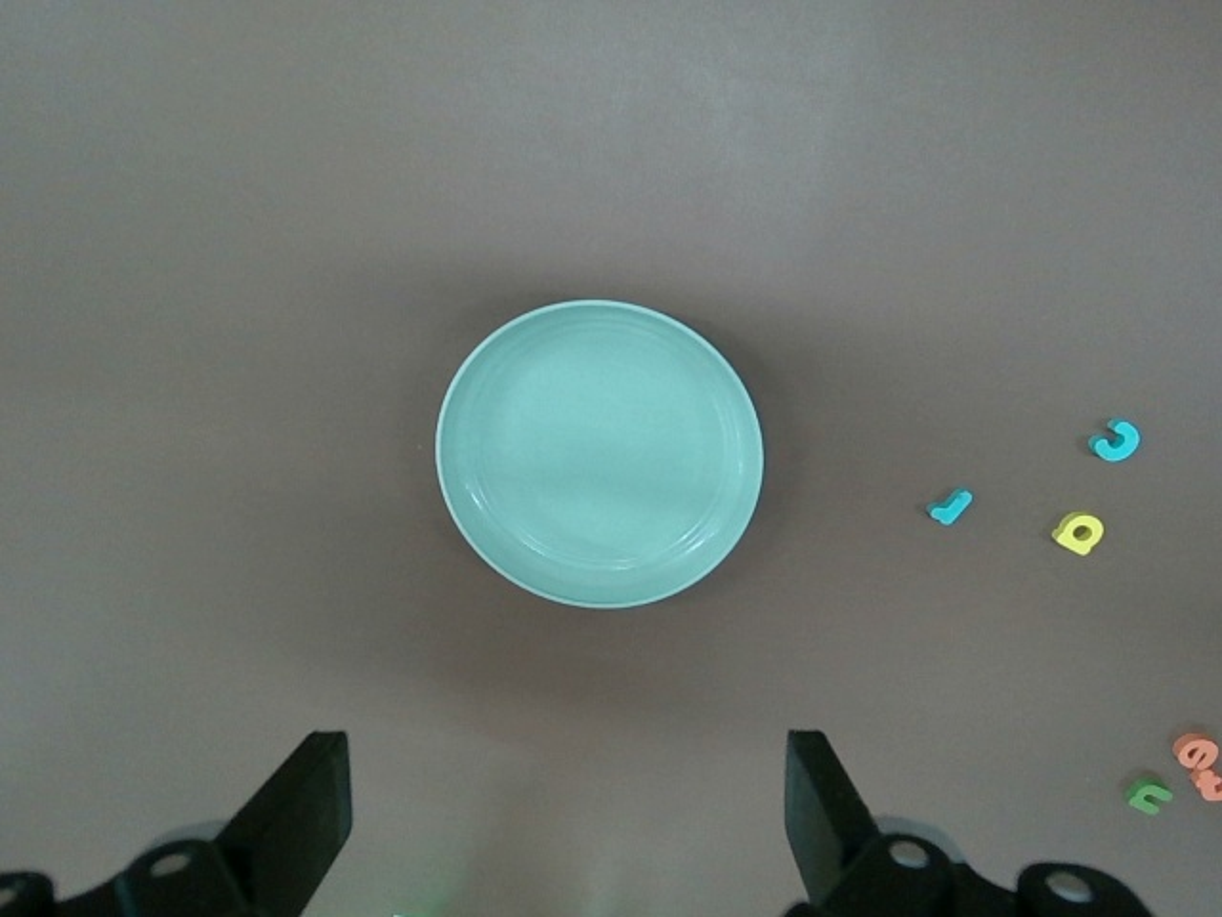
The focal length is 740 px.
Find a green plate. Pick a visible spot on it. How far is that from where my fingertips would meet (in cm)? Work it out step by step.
Where the fingertips would meet: pixel (570, 746), depth ≈ 16.4 cm
Green plate: pixel (600, 444), depth ≈ 46.1 cm
Forward = object depth - fingertip depth = 46.1 - 16.4 = 29.7 cm
Right of the fingertips ≈ 0.0 cm
Down from the fingertips ≈ -7.6 cm
Total distance = sqrt(forward^2 + right^2 + down^2) = sqrt(29.7^2 + 0.0^2 + (-7.6)^2) = 30.7 cm
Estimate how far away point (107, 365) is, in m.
0.467
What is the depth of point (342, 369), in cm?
45.9
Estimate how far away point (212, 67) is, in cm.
40.4
